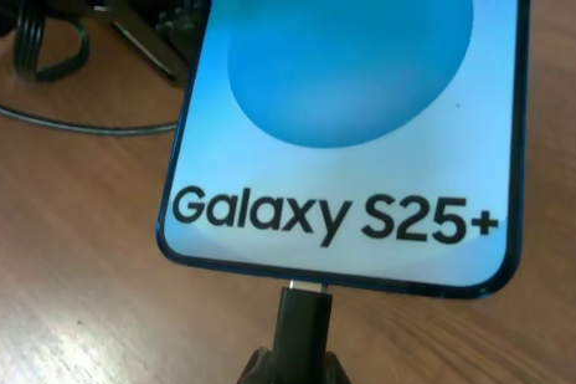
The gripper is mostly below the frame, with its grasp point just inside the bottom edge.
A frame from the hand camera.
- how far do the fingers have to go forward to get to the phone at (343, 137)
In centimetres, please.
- 1.2 cm
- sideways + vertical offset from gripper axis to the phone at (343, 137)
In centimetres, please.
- Right 0.8 cm; up 5.2 cm
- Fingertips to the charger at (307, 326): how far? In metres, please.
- 0.017 m
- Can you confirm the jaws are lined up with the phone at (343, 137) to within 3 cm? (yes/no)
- No
